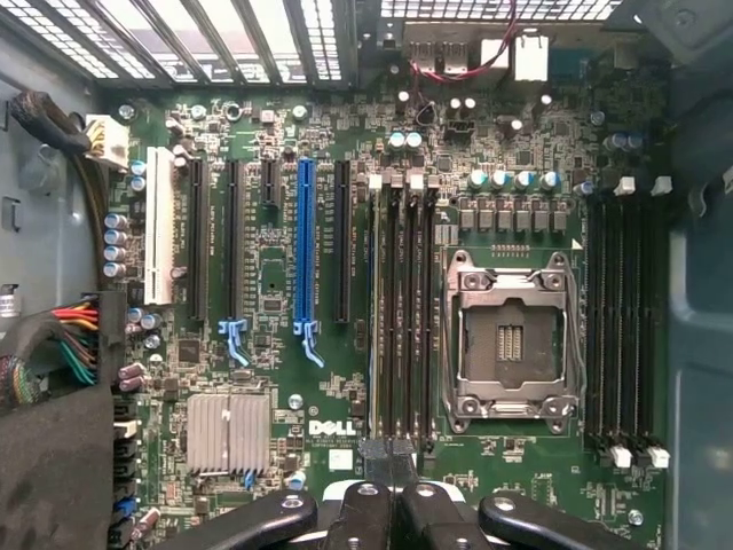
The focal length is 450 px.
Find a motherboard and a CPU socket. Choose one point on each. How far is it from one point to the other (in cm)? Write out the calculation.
Motherboard: at (403, 260), depth ~ 25.7 cm
CPU socket: at (505, 320), depth ~ 25.5 cm
Difference in the image plane ~ 6.7 cm
Depth difference = 25.7 - 25.5 = 0.2 cm
Straight-line distance = sqrt(difference in the image plane**2 + depth difference**2) = sqrt(6.7**2 + 0.2**2) = 6.7 cm
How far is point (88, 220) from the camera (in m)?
0.254
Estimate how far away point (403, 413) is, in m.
0.255
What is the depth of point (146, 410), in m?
0.259
